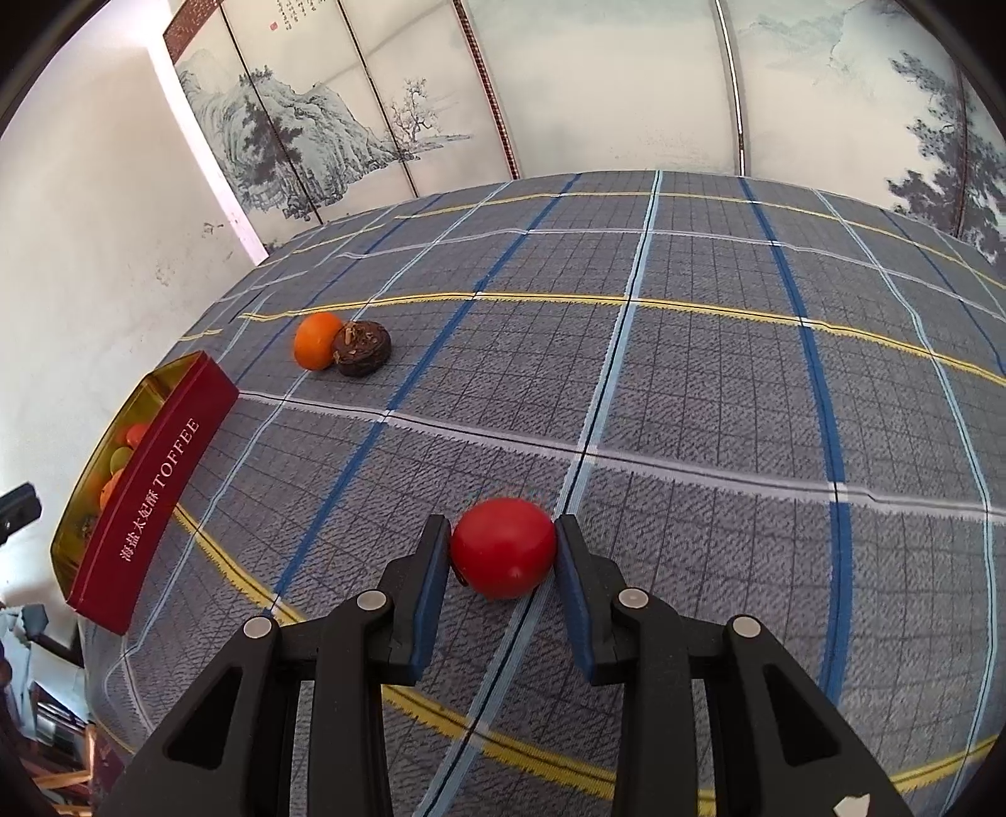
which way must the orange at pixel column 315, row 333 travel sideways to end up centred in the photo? right
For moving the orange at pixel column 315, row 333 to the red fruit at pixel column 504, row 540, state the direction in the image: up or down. down
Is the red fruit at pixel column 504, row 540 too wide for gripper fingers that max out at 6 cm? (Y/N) N
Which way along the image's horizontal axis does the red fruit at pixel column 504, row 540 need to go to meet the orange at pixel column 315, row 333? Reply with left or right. left
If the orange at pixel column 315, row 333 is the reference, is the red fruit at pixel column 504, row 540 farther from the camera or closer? closer
